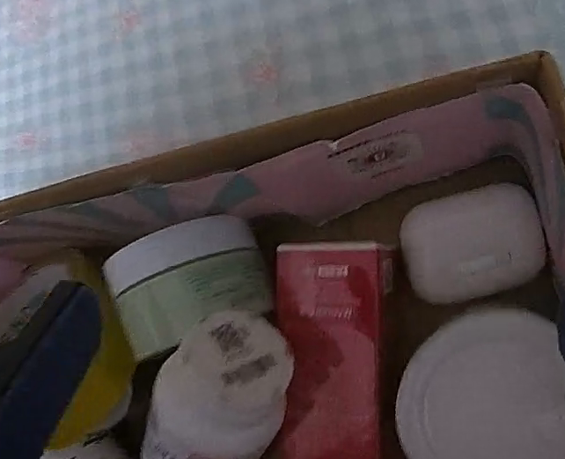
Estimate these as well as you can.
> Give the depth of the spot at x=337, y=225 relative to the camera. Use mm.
It's roughly 239 mm from the lens.
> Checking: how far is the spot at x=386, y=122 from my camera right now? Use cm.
15.5 cm from the camera.
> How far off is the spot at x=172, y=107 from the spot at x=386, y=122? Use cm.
It's about 15.7 cm.
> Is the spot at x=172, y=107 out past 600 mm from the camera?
No.
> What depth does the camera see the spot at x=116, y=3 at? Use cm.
Roughly 30.2 cm from the viewpoint.
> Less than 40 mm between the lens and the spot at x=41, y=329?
No.
